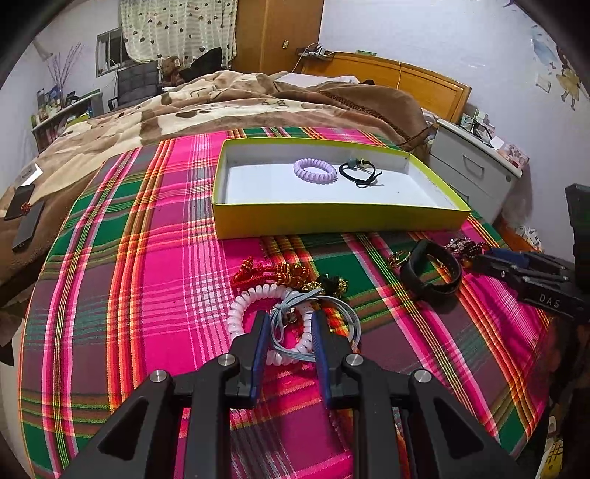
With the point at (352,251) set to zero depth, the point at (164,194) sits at 3.1 cm.
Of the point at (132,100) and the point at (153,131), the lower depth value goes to the point at (153,131).
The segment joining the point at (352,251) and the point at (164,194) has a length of 20.4 cm.
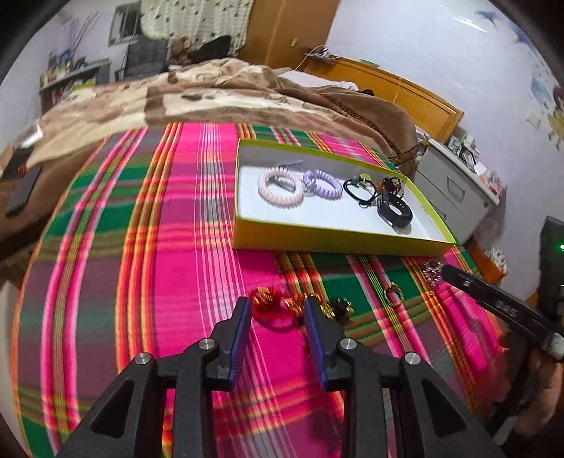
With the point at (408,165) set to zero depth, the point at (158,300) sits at -64.3 cm.
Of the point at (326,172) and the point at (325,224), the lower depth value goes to the point at (325,224).
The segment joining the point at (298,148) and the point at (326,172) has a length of 5.4 cm.
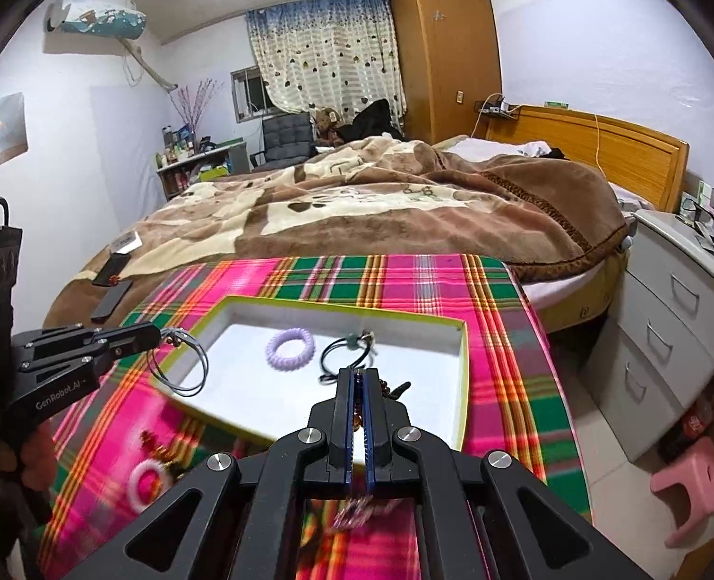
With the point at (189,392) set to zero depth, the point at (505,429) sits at -5.7 cm.
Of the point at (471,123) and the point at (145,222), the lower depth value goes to the point at (145,222).
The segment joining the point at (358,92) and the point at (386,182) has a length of 180.7 cm.
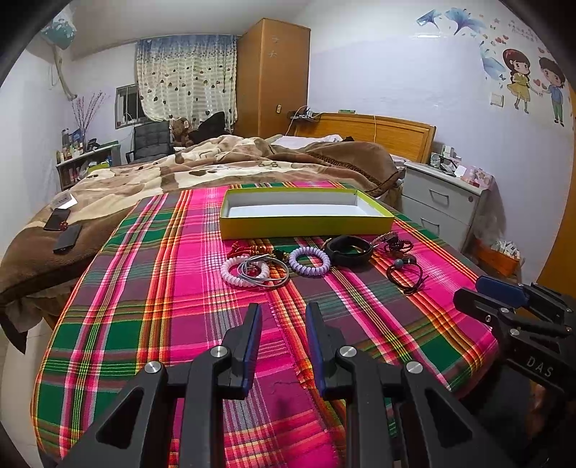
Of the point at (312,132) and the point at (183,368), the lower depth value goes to the point at (183,368).
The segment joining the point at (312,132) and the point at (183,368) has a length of 223.4 cm.
